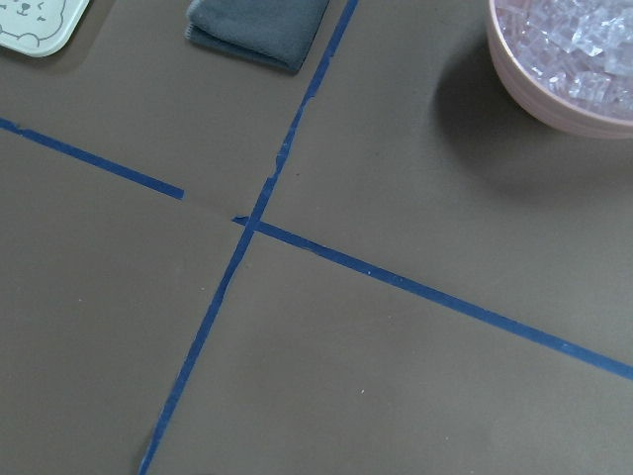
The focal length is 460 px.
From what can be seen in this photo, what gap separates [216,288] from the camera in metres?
0.403

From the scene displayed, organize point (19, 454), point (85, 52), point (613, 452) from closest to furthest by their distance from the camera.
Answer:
1. point (613, 452)
2. point (19, 454)
3. point (85, 52)

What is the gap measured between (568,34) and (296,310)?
310 millimetres

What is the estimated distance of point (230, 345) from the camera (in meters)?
0.392

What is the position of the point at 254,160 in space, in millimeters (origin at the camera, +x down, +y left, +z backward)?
(-69, 58, -421)

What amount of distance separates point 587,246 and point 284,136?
0.275m

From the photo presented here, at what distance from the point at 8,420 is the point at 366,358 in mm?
321

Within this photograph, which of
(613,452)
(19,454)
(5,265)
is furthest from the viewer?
(5,265)

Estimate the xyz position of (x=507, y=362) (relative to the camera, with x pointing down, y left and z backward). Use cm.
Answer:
(10.1, -15.2, -36.5)

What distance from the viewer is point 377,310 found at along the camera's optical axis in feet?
1.259

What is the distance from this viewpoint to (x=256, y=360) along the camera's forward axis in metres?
0.387

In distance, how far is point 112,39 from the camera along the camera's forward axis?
465 mm

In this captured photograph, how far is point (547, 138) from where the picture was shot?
395 mm

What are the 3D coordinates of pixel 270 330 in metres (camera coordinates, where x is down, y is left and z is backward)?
(0.080, 0.040, -0.391)

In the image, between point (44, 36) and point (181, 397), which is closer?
point (181, 397)

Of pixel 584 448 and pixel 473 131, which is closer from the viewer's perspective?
pixel 584 448

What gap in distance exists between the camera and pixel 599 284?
368mm

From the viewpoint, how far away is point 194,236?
0.415 m

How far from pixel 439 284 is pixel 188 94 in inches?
11.58

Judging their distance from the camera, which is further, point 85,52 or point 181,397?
point 85,52

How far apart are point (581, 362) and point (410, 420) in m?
0.141

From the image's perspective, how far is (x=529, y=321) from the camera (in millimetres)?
369

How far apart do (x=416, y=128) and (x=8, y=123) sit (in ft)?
1.327
